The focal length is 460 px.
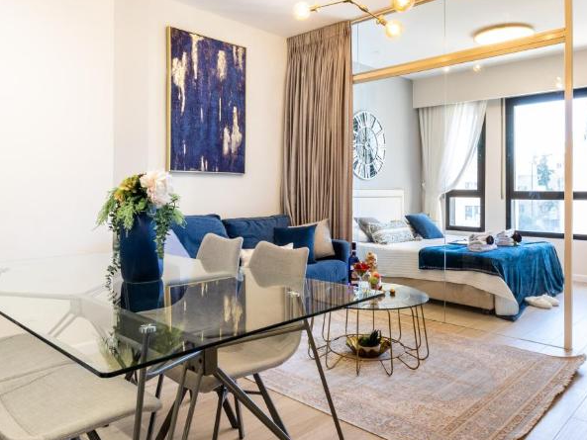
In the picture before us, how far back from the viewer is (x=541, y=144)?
410 cm

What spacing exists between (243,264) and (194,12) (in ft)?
8.15

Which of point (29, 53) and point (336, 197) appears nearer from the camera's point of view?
point (29, 53)

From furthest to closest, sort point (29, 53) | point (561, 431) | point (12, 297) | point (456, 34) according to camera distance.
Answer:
point (456, 34) → point (29, 53) → point (561, 431) → point (12, 297)

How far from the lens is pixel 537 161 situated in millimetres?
4143

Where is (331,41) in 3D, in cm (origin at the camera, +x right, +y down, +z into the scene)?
(40, -187, 472)

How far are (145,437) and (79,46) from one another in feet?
8.19

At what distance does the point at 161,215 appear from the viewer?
1.99 m

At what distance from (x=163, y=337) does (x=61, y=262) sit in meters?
1.52

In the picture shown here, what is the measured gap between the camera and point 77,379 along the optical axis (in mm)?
1628

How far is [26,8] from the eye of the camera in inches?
115

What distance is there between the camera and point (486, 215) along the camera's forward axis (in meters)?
4.23

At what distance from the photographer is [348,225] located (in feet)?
15.4

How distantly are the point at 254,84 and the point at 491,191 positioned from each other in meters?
2.59

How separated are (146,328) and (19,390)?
0.55 metres

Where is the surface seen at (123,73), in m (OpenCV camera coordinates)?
(-1.41, -1.22, 3.87)

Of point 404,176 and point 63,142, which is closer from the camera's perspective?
point 63,142

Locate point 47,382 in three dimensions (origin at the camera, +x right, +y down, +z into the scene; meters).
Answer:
(-0.82, 0.54, 1.61)

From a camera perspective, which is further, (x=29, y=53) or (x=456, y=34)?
(x=456, y=34)

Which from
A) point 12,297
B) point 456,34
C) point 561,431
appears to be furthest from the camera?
point 456,34

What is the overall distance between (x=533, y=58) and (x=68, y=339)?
3.98 metres

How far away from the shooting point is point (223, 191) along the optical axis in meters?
4.63

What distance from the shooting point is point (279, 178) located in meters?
5.13
